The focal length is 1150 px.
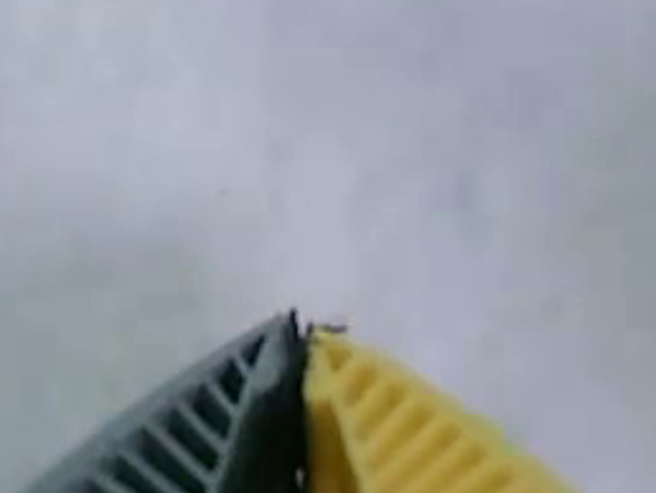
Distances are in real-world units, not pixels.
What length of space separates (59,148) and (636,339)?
99mm

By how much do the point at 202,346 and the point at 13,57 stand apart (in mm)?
63

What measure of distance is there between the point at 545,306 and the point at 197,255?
5.6 centimetres

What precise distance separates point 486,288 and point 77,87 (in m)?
0.08

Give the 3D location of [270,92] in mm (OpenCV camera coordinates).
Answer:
(-10, -26, 192)

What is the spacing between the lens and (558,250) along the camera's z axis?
17.8 centimetres

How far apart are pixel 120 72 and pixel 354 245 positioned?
0.169ft

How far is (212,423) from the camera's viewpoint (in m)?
0.12

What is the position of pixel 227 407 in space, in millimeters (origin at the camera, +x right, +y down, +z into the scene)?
(-10, 16, 113)

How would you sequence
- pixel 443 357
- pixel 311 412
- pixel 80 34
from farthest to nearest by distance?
pixel 80 34, pixel 443 357, pixel 311 412

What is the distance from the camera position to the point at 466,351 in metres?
0.18

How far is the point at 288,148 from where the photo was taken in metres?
0.19

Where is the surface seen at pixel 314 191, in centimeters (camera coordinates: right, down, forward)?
(-0.2, -0.9, 18.6)

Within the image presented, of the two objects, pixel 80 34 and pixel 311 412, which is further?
pixel 80 34

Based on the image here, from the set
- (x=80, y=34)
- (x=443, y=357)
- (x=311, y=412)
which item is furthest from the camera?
(x=80, y=34)

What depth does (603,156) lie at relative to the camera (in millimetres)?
180

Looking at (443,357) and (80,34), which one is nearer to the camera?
(443,357)

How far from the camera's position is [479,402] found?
0.570ft

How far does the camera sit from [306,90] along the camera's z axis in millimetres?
191

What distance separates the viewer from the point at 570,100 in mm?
183

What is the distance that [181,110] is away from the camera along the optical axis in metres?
0.19

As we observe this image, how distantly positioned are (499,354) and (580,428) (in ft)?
0.05

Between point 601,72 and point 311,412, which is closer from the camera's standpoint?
point 311,412
